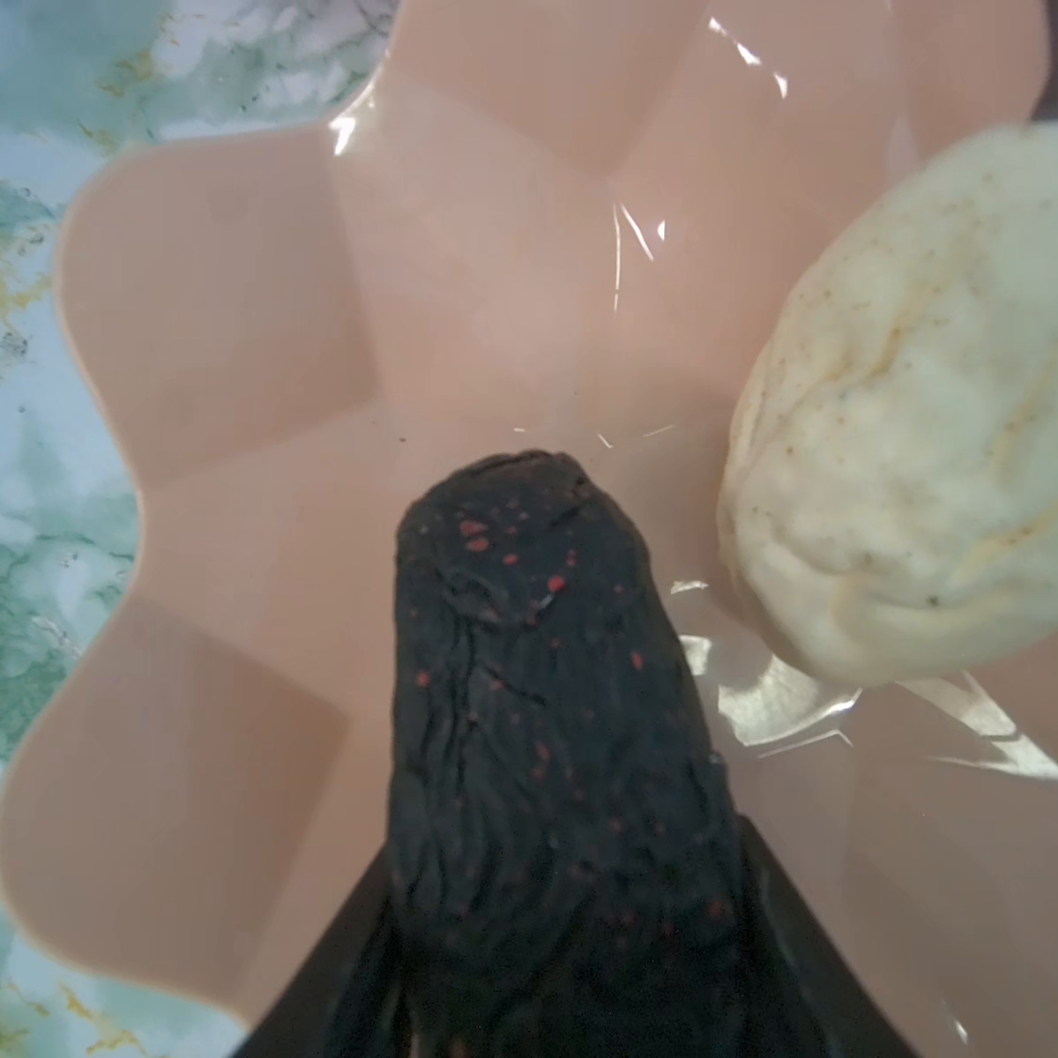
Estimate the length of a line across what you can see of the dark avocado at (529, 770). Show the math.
Real size ≈ 3.9 cm
Edge pixels: (389, 795), (711, 740)
Apparent size = √((711 - 389)² + (795 - 740)²) = 327 px
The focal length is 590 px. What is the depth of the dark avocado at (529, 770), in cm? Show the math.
Depth = focal length × real size / apparent size = 590 × 3.9 / 327 = 7.0 cm
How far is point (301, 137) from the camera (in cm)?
10.5
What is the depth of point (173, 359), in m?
0.10
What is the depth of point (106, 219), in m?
0.09
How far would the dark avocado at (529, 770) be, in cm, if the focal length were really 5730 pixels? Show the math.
Depth = focal length × real size / apparent size = 5730 × 3.9 / 327 = 68.3 cm
